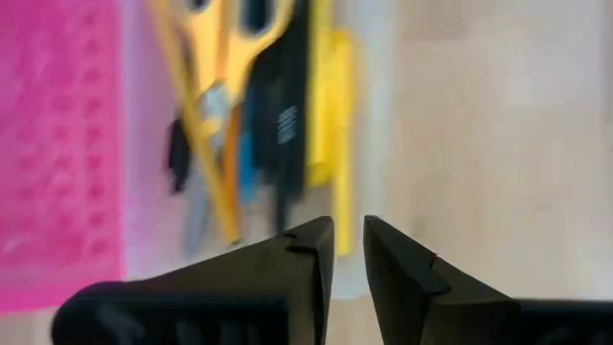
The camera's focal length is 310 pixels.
The scissors @ x=226, y=47: how far in front of the fingers, along the direction the hand points, in inches? 3.7 inches
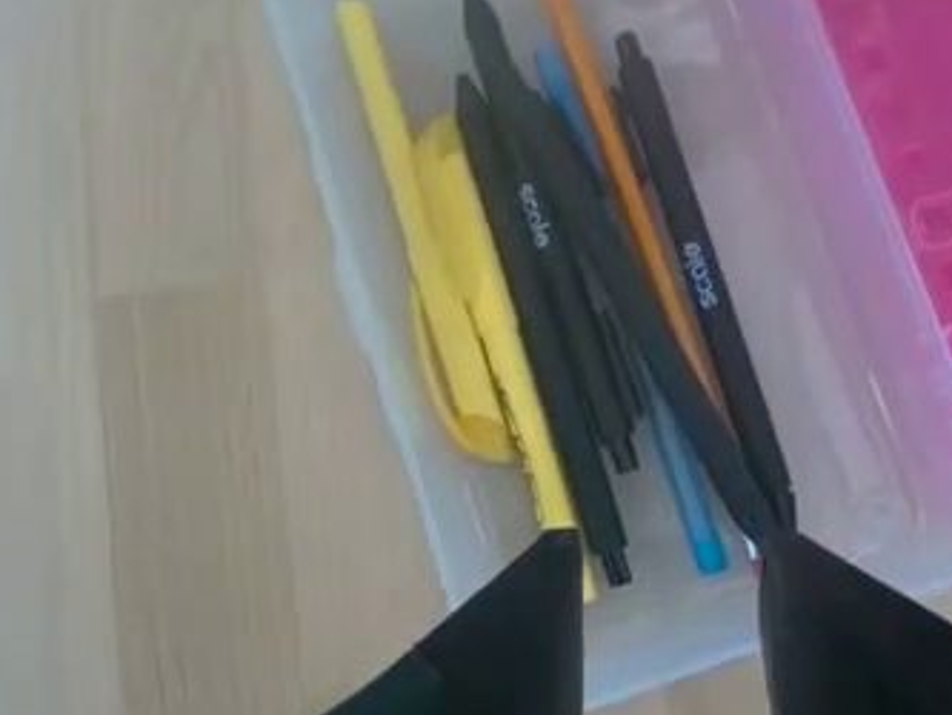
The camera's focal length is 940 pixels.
The black pen @ x=573, y=441: how far in front of the fingers, along the direction the hand points, in inches? 5.2 inches
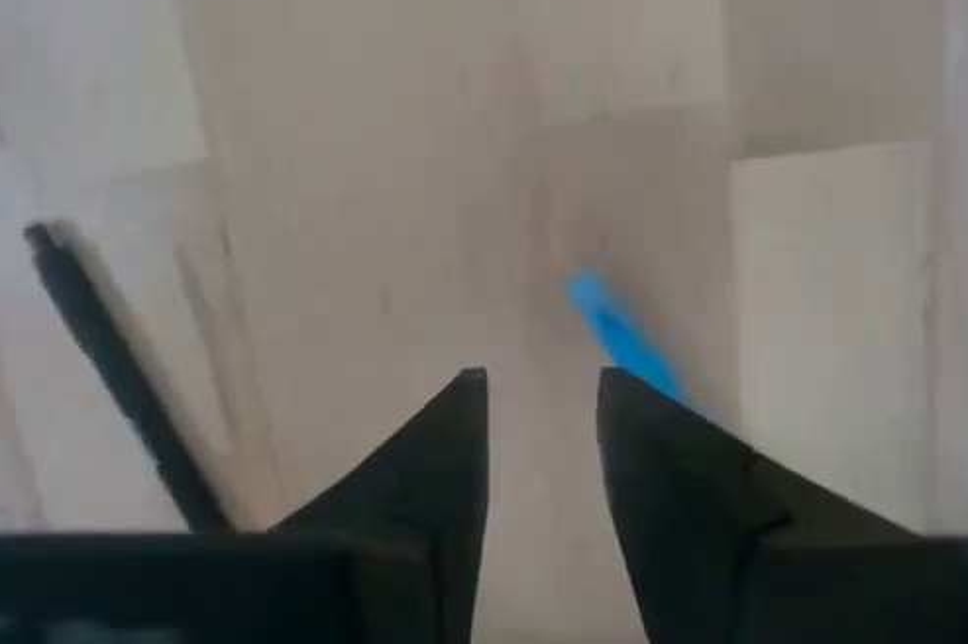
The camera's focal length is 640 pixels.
The dark stick @ x=65, y=281: how far in front of the fingers, along the direction the hand points, in inches? 3.5 inches
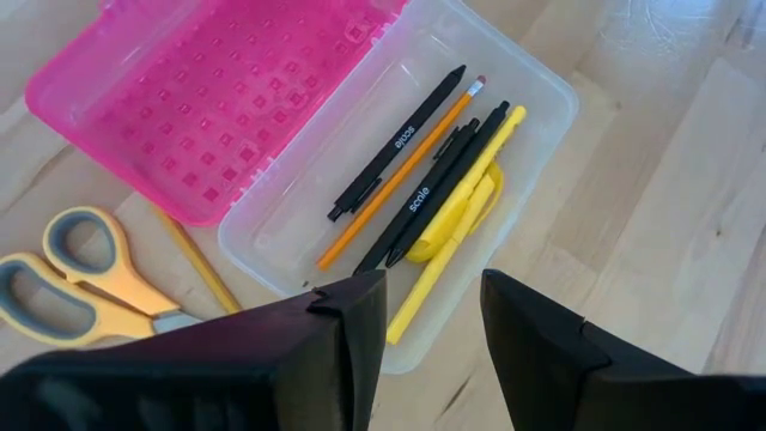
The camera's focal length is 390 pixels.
The yellow marker @ x=435, y=237: how far in front of the fingers, along the direction the hand points, in inches? 5.3 inches
